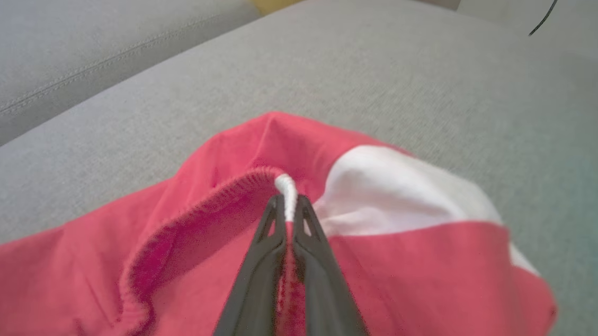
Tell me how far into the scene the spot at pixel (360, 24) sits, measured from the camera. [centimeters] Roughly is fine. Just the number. 31
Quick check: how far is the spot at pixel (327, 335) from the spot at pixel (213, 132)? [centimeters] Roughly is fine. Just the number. 15
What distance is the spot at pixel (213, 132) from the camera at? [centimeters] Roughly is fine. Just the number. 17
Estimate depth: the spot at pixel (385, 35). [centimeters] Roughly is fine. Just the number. 29
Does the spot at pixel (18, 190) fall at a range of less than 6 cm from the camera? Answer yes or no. No.
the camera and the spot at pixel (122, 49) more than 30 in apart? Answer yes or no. No.
